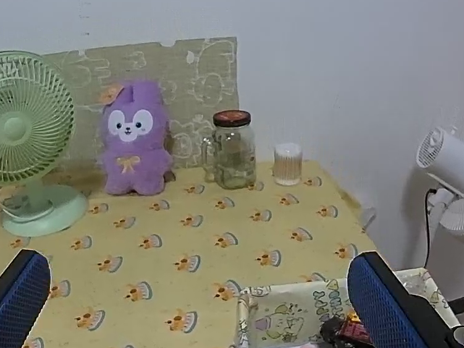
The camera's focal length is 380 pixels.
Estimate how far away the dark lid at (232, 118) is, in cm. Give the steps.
Physical size ≈ 7.1 cm
Opposite edges: (212, 118), (251, 118)
Apparent size = 251 − 212 = 39 px
Distance from the camera = focal length × physical size / apparent size = 380 × 7.1 / 39 = 69.2 cm
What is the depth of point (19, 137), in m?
0.520
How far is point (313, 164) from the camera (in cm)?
82.1
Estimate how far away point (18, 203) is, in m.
0.672
